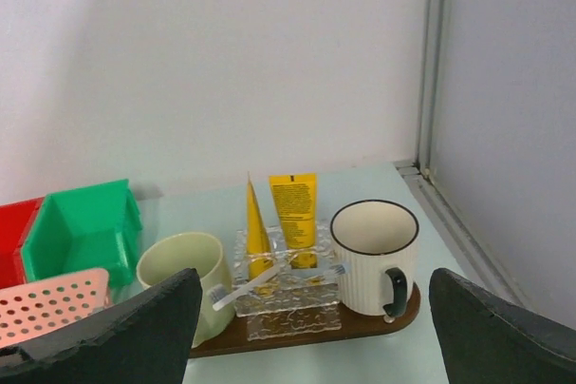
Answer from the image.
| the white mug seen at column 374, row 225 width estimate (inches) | 3.0 |
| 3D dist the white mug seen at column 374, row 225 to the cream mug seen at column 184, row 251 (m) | 0.211 |
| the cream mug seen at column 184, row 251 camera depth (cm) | 44.8 |
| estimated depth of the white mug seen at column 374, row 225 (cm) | 45.1 |
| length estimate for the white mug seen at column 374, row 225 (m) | 0.123 |
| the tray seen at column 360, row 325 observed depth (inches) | 17.3 |
